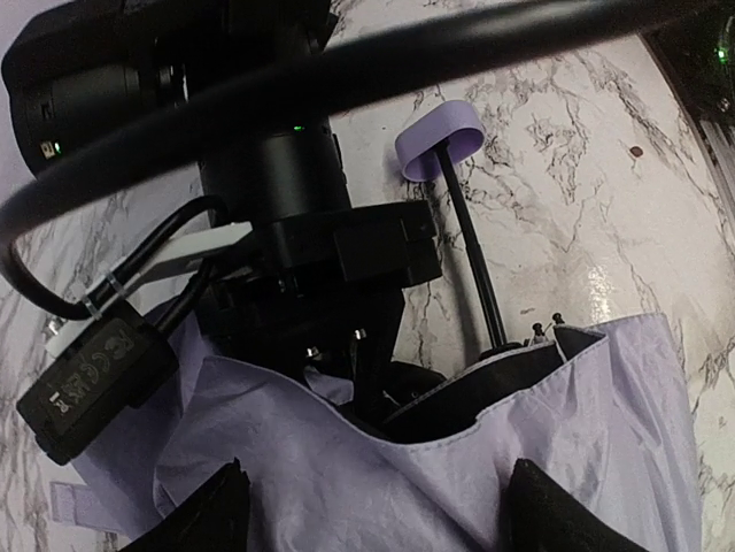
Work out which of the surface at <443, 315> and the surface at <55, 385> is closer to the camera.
The surface at <55, 385>
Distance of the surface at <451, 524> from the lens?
3.3 inches
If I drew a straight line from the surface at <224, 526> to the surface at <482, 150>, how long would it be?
9.1 inches
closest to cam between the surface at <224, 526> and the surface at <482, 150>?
The surface at <224, 526>
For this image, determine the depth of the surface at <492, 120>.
9.3 inches
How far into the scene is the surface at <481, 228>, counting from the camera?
8.1 inches
